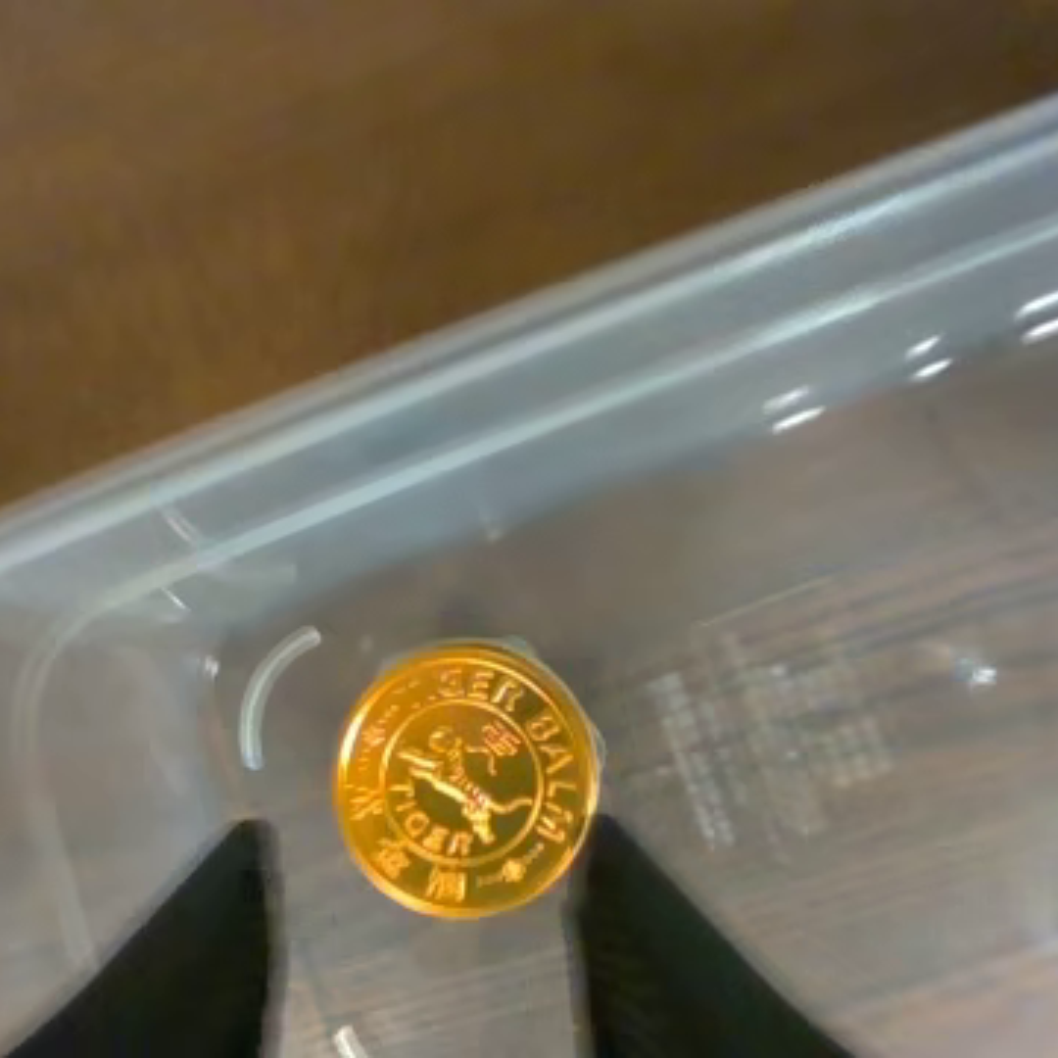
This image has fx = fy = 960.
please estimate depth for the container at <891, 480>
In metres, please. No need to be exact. About 0.20 metres.
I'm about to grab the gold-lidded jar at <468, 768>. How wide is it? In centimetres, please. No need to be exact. About 4 centimetres.
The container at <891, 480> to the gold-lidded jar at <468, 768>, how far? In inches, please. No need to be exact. About 5 inches.
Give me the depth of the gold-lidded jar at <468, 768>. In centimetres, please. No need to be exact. About 13 centimetres.
